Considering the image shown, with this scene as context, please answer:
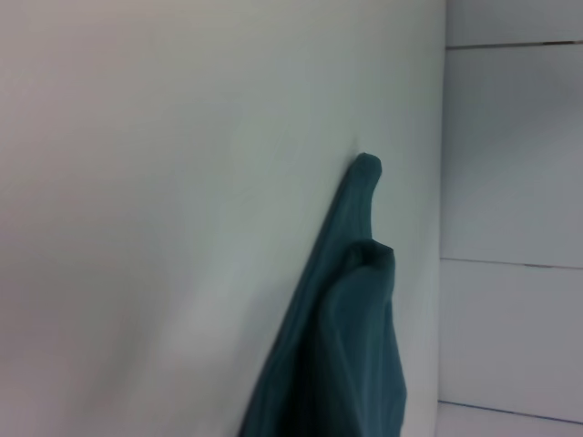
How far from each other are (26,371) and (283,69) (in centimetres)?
15.8

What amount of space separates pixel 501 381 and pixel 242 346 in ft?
3.57

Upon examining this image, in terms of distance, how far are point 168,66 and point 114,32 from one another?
0.073 feet

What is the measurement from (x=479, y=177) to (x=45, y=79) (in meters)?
0.92

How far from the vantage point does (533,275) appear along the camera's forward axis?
1.00 m

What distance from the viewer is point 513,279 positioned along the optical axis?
1020mm

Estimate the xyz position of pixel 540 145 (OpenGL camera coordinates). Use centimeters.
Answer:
(40.7, 12.3, -89.4)

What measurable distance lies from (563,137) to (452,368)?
0.54 meters

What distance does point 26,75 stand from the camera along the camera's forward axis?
0.10 meters

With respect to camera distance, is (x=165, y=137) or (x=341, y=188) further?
(x=341, y=188)

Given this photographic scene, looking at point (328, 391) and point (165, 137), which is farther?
point (328, 391)

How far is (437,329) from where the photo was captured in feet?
3.66

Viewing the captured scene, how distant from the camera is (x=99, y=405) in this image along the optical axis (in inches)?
4.97

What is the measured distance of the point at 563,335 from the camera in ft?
3.42

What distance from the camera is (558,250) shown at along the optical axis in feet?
3.16

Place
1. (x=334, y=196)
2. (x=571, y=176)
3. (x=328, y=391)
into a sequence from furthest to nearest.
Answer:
(x=571, y=176)
(x=334, y=196)
(x=328, y=391)

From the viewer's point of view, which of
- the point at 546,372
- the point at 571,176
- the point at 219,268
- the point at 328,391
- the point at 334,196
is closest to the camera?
the point at 219,268

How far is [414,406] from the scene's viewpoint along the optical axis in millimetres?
783

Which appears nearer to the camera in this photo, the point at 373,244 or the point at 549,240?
the point at 373,244

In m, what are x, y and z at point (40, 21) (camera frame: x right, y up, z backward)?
(-0.046, 0.038, -0.105)

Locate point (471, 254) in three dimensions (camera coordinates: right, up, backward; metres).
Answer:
(0.341, -0.059, -1.024)

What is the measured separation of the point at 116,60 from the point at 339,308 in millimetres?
179

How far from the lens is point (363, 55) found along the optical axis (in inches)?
14.26
